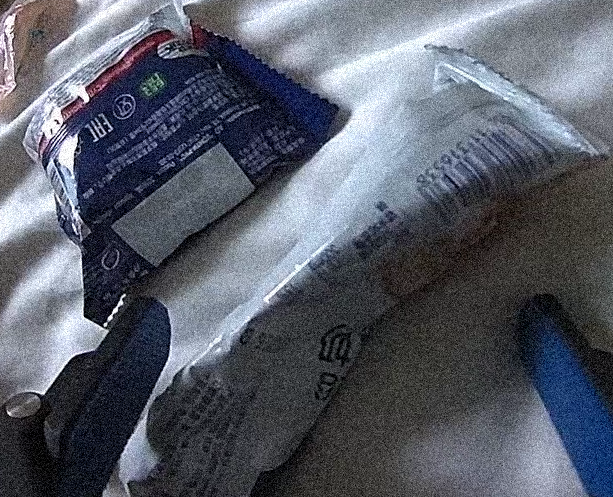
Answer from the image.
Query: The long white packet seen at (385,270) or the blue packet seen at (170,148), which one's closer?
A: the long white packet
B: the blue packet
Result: A
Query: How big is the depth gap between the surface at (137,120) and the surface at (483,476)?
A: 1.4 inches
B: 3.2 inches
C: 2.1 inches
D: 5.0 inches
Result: A
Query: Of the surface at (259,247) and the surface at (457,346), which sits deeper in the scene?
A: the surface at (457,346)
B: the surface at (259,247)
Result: B
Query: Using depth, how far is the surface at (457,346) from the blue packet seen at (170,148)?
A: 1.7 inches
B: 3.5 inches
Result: B
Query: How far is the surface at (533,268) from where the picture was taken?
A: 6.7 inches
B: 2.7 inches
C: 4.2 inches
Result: C
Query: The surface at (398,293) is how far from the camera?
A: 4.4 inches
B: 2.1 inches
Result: A
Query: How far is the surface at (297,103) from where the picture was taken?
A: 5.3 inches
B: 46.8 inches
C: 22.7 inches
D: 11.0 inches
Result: A
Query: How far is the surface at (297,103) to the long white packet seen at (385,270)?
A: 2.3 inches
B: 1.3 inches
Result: A
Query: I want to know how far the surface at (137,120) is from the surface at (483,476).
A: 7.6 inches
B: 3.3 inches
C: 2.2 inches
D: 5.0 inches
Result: D
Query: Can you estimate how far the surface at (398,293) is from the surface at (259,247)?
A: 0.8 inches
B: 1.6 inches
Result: B
